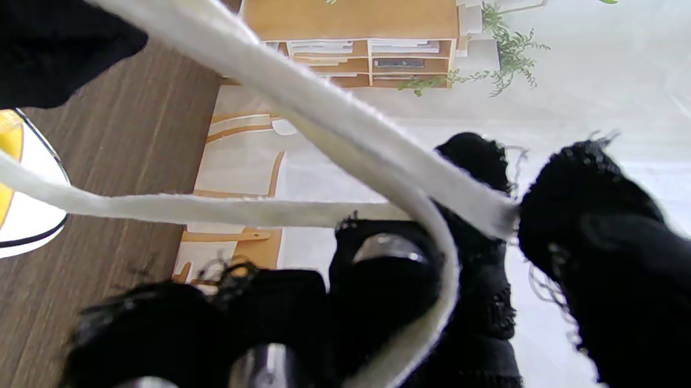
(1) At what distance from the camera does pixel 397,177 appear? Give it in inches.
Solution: 3.4 in
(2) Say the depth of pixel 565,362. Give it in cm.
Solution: 38.3 cm
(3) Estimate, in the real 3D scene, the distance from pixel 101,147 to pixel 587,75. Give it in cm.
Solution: 63.3 cm
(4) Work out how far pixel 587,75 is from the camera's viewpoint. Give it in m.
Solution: 0.595 m
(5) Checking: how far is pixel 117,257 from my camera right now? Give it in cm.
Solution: 33.9 cm
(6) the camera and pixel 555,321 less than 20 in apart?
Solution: yes
